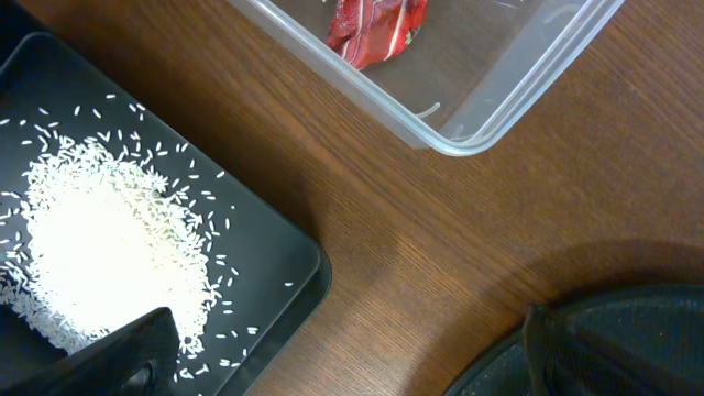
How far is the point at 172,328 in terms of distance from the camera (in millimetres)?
94

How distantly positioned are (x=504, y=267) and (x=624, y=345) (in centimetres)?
10.2

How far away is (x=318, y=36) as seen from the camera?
0.24 m

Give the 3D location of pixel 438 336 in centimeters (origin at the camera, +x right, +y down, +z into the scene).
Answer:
(6.0, 9.7, 25.3)

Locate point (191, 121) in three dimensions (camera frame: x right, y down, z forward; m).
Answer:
(-0.111, -0.053, 0.244)

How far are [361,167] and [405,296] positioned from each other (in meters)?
0.10

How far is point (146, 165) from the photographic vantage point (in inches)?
9.37

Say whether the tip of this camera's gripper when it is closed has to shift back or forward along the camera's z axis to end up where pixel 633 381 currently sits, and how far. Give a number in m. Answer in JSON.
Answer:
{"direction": "back", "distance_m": 0.036}

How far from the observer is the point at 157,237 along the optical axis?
24.0 centimetres

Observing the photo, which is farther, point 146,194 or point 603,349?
point 146,194

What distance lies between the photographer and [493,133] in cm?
15.1

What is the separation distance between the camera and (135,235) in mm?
240

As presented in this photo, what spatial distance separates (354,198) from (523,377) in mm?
174

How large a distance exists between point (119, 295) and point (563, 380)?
264 mm

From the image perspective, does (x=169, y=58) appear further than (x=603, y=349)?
Yes

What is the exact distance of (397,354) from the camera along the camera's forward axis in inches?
9.96

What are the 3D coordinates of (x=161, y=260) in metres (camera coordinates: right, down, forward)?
(-0.131, 0.041, 0.241)

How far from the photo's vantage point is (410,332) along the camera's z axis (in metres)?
0.25

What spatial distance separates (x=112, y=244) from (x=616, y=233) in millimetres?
351

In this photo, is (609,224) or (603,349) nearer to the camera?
(603,349)

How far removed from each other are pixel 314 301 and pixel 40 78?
0.24 m

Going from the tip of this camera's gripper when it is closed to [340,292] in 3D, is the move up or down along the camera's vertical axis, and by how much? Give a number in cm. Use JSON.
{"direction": "down", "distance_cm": 3.1}

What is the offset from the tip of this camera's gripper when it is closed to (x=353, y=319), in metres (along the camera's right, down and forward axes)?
(0.001, 0.051, 0.156)

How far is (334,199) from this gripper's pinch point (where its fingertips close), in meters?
0.16

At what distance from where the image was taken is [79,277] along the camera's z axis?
0.24 metres
